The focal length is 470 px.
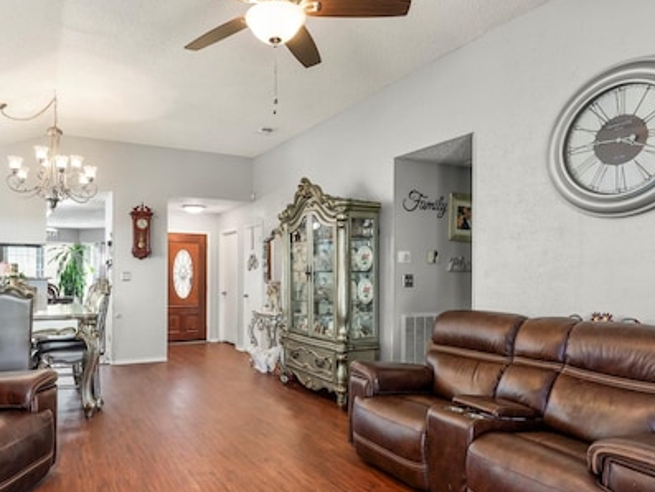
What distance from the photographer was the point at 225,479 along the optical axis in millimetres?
2789

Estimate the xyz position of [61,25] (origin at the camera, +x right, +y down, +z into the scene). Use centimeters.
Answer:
(-189, -156, 317)

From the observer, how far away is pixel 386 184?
15.7ft

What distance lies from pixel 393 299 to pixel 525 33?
7.80ft

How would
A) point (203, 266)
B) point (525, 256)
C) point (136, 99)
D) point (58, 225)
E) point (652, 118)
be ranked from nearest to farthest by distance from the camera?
point (652, 118)
point (525, 256)
point (136, 99)
point (203, 266)
point (58, 225)

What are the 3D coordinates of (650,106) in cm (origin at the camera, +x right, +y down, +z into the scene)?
(177, -77, 294)

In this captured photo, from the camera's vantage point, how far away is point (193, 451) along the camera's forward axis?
10.5 feet

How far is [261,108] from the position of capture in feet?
16.8

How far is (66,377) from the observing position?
208 inches

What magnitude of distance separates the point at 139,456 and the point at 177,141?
436 cm

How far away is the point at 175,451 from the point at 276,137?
4.26 m

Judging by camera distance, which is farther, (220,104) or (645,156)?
(220,104)

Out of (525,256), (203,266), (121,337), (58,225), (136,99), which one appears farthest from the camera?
(58,225)

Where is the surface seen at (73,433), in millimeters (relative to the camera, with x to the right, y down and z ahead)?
(-2024, 1490, 3423)

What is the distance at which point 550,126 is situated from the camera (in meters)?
3.44

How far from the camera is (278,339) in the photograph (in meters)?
6.03

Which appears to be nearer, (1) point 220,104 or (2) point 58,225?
(1) point 220,104

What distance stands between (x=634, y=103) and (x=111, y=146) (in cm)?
567

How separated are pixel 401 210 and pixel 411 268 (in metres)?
0.58

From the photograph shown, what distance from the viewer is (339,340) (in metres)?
4.56

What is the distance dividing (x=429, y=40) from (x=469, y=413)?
2823 millimetres

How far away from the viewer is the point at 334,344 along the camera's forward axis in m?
4.62

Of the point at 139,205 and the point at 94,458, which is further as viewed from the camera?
the point at 139,205
